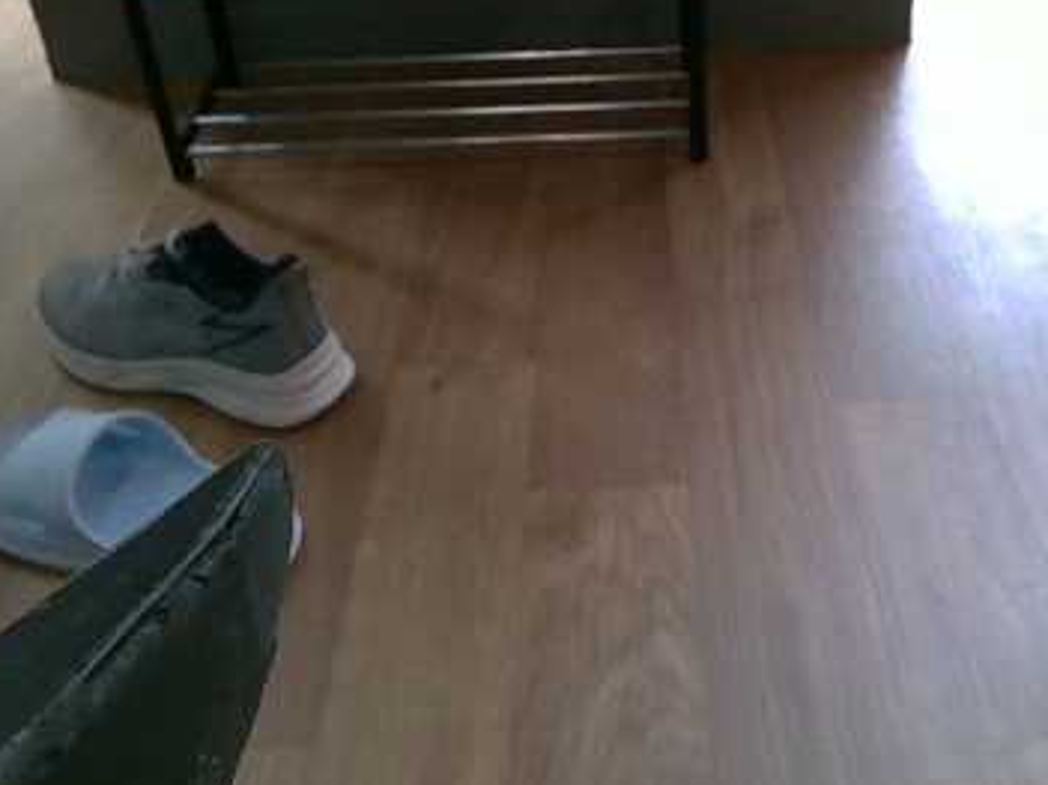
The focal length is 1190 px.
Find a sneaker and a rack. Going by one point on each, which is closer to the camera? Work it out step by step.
Sneaker: pixel (195, 317), depth: about 83.2 cm
Rack: pixel (574, 94), depth: about 124.9 cm
Compare the depths: 83.2 < 124.9
Closer to the camera: sneaker
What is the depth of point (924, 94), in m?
1.26
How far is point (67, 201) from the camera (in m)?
1.09
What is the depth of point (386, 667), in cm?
67.8
